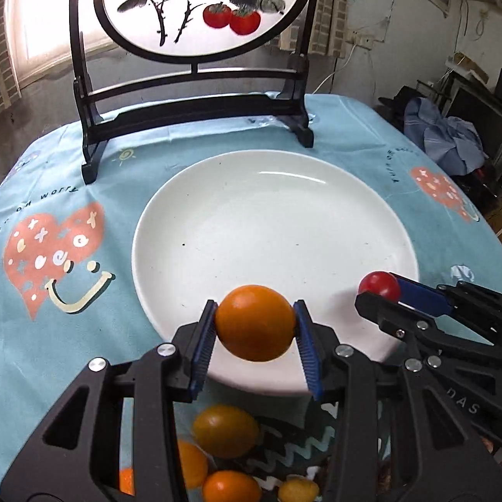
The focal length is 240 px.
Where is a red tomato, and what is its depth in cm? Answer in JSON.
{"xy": [380, 283], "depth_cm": 14.5}
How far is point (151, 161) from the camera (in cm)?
28.7
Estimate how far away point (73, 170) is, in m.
0.276
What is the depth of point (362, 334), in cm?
16.8
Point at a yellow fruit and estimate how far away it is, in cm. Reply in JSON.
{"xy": [225, 431], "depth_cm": 10.4}
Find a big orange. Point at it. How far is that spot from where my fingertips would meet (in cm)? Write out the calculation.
Where the fingertips would meet: at (254, 306), depth ≈ 13.1 cm
Big orange: at (255, 319), depth ≈ 9.5 cm
Ahead = object depth − fingertip depth = 9.5 − 13.1 = -3.6 cm
Right of the fingertips ≈ 0.1 cm
Down from the fingertips ≈ -0.4 cm
Total distance = √(ahead² + right² + down²) = √((-3.6)² + 0.1² + (-0.4)²) = 3.6 cm
